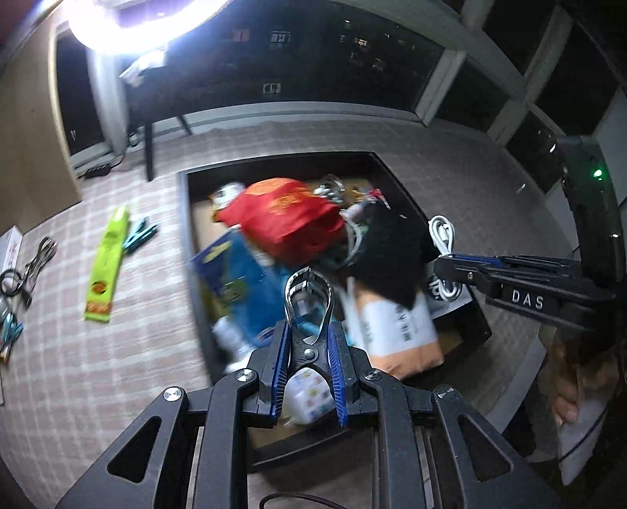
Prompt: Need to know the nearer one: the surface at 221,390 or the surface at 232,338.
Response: The closer one is the surface at 221,390.

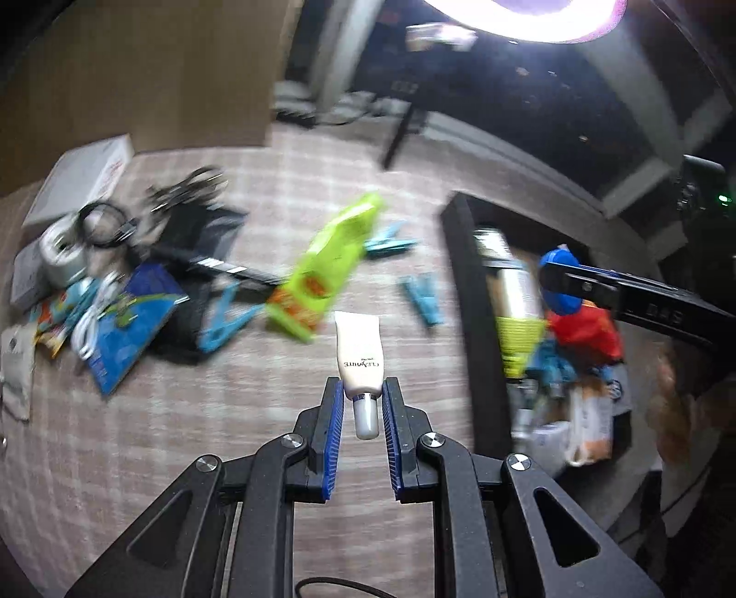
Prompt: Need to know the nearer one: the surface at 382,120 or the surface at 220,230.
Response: The closer one is the surface at 220,230.

